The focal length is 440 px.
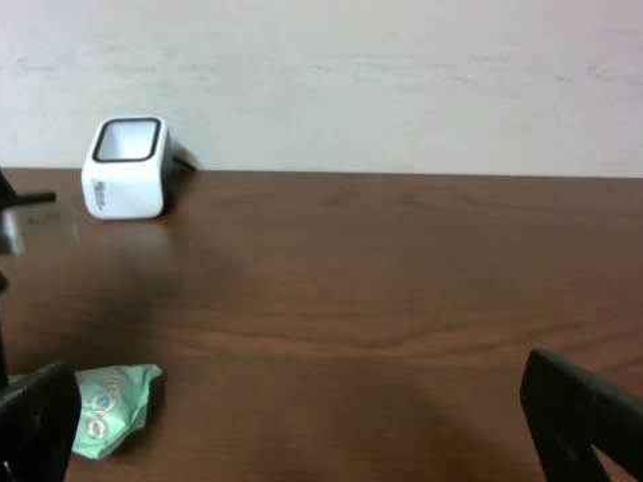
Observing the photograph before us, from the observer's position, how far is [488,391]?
29.7cm

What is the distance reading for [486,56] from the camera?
52.4 cm

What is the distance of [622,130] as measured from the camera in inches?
22.40

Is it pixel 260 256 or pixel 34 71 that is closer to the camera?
pixel 260 256

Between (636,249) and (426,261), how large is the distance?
21.5 cm

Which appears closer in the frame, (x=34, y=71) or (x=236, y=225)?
(x=236, y=225)

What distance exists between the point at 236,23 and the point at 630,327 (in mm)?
497

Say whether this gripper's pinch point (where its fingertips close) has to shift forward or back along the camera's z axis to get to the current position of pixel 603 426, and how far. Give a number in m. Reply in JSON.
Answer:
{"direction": "back", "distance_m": 0.021}

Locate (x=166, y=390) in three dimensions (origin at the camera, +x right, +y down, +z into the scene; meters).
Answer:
(-0.106, 0.102, 0.289)

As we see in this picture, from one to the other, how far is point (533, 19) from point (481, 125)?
0.13 metres

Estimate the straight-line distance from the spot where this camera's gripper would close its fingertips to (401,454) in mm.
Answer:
192

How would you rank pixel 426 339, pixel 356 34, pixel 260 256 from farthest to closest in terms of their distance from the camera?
1. pixel 356 34
2. pixel 260 256
3. pixel 426 339

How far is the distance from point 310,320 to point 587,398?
0.28 meters

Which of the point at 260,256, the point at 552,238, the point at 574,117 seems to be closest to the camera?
the point at 260,256

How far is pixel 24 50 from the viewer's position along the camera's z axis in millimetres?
526

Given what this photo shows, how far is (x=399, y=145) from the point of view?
0.58m

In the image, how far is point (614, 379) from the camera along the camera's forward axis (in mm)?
309

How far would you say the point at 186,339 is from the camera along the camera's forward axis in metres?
0.33

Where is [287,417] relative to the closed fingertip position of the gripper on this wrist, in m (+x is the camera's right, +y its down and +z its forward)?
(-0.015, 0.077, 0.181)

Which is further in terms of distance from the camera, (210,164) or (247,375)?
(210,164)

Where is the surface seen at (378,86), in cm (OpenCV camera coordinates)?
(7.0, -19.2, 54.4)

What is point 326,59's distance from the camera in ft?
1.73

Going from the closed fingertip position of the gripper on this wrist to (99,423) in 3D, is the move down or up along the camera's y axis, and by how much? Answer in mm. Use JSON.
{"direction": "down", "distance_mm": 67}

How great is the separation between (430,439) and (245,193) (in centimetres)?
37.4

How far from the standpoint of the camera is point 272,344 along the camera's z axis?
328 millimetres

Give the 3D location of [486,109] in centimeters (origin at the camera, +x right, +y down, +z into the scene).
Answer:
(20.6, -16.5, 55.7)

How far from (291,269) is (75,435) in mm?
325
